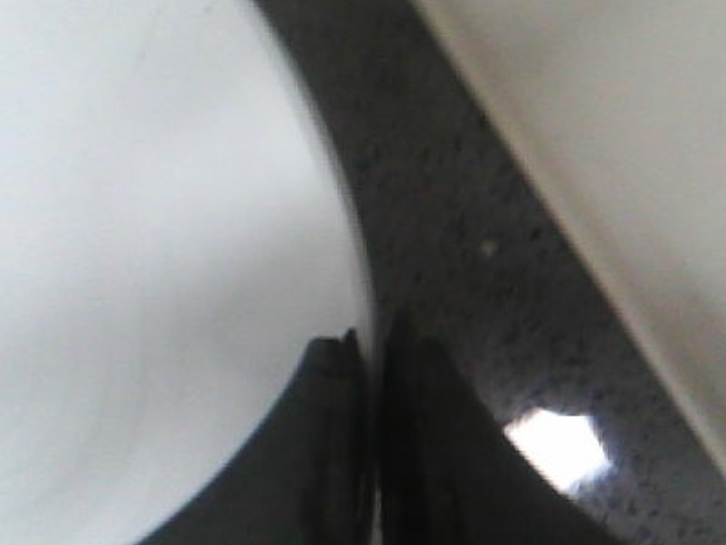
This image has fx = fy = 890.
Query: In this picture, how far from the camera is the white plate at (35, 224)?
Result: 14.9 cm.
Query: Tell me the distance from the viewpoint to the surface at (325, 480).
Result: 8.2 cm.
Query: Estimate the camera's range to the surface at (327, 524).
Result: 7.5 cm.
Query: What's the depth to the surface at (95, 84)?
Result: 14.2 cm.
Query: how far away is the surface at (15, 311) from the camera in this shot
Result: 15.4 cm.
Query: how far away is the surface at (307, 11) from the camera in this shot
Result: 19.0 cm.
